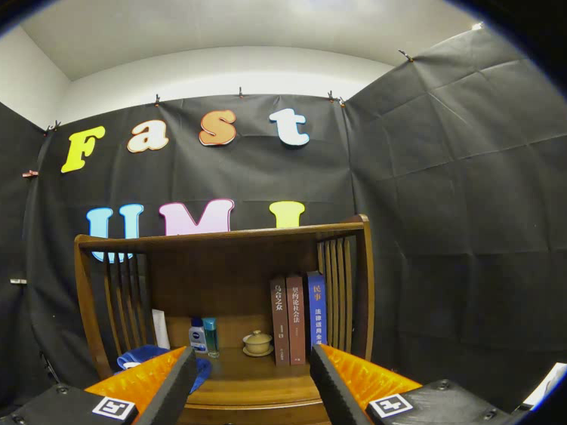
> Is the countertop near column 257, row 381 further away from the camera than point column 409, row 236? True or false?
False
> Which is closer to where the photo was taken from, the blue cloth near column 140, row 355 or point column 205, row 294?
The blue cloth near column 140, row 355, by the look of it.
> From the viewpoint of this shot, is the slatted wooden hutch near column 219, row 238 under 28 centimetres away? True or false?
False
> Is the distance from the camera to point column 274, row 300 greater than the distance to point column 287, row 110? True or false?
False
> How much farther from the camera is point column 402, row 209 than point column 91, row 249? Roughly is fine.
The gap is 63 centimetres.
